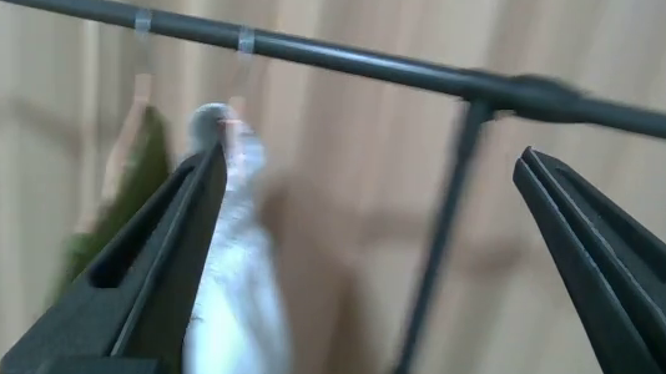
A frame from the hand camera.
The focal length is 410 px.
**Question:** Estimate the distance from the camera to pixel (126, 57). Give it in inches. Number only.
**Answer:** 23.5

**Question:** Range to pixel (492, 231)? Give it in inches. Number only.
**Answer:** 23.3

**Question:** Camera-to-pixel (539, 330) range? Give it in inches. Number only.
**Answer:** 24.9

**Question:** Straight-line distance, pixel (539, 330) to pixel (126, 57)? Give it in inches. Number only.
**Answer:** 29.7

**Question:** Taking depth into account, what's the distance between pixel (474, 298) and pixel (284, 241)? Give it in inches. Number only.
**Answer:** 12.3

**Question:** Which is farther away in this picture, pixel (284, 241) or pixel (328, 107)?
**Answer:** pixel (284, 241)

**Question:** what is distance of pixel (474, 298) to the camera
Give it in inches. Number only.
**Answer:** 25.0

